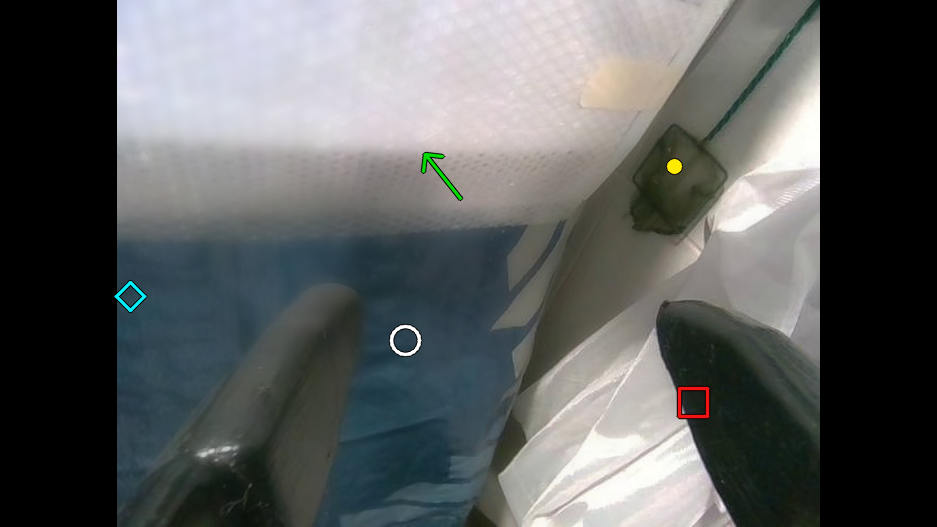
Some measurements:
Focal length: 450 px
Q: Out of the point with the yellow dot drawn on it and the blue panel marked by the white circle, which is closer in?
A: It's the blue panel marked by the white circle.
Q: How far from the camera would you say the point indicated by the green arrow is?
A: It's about 10 inches away.
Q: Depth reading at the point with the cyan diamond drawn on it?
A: I'd say 10 inches.
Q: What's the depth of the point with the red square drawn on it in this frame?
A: It's roughly 3 inches from the lens.
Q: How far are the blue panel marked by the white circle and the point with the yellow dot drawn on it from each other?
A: Best guess: 12 inches.
